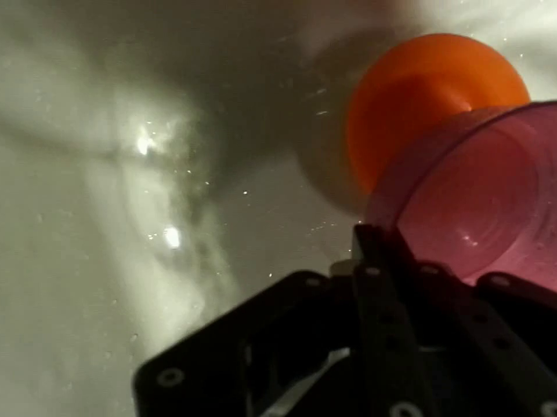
If I'm looking through this camera, how far away is the spot at pixel x=272, y=288? No need to be exact. Don't use digits. One hundred eighteen millimetres
In this picture, how far from the camera is the spot at pixel x=250, y=95? No need to be exact. Don't use digits. Three hundred three millimetres
Would the spot at pixel x=93, y=158 be more than 140 millimetres from the camera in this shot? Yes
Does the spot at pixel x=88, y=394 fall at a range of less than 600 millimetres from the camera? Yes
